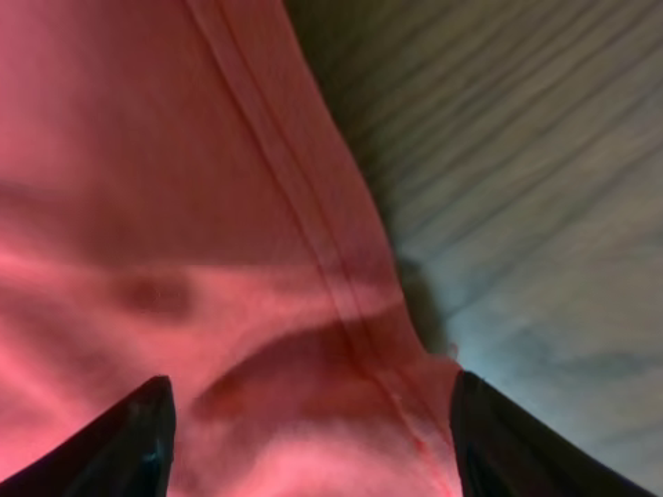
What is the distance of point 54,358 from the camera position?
119 mm

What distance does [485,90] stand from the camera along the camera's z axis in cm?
10.9

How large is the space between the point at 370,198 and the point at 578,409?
0.09 meters

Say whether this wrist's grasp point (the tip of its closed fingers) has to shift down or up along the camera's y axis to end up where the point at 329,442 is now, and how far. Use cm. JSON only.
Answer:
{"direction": "down", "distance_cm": 2.3}

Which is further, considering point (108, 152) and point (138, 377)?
point (138, 377)

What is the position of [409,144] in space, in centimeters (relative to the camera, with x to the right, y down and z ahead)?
(1.9, -2.5, 11.0)

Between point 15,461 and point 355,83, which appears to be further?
point 15,461

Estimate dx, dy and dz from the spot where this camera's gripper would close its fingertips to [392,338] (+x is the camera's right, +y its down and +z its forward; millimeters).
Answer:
(21, -10, 28)

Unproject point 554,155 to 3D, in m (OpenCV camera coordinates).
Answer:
(0.056, -0.024, 0.115)

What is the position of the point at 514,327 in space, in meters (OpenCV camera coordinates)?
(0.051, 0.022, 0.128)

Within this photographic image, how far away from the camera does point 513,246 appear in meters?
0.12

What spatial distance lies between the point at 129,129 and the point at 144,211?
0.066ft

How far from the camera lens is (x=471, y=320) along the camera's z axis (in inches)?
4.97

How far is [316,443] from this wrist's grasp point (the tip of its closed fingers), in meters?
0.05

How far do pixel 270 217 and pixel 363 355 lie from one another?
1.84 inches

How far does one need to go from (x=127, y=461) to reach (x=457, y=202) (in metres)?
0.09

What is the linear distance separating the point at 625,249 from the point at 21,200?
0.16 meters

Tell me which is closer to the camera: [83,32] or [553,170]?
[83,32]

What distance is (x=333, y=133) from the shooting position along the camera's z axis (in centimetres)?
10.5

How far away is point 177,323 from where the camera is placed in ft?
0.39

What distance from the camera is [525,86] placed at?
109 millimetres

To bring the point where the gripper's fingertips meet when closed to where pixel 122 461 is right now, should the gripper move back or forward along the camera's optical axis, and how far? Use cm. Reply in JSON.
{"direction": "back", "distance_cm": 2.6}

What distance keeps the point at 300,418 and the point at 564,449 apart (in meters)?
0.08

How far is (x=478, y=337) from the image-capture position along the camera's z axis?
5.03 inches

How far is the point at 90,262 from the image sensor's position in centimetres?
11.1
